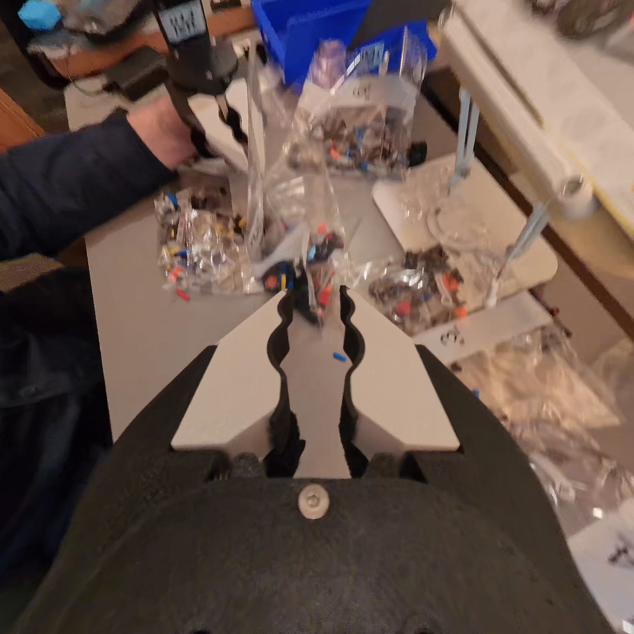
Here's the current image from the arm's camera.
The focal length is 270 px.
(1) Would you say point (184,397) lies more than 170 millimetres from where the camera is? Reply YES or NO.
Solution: NO.
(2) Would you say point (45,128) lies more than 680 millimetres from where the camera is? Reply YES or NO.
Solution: YES.
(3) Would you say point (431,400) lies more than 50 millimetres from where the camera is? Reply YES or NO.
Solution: YES.
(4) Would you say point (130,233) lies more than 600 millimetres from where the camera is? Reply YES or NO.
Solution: NO.
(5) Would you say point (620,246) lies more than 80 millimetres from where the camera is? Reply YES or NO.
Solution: YES.
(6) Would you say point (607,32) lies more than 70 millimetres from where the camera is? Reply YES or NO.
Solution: YES.
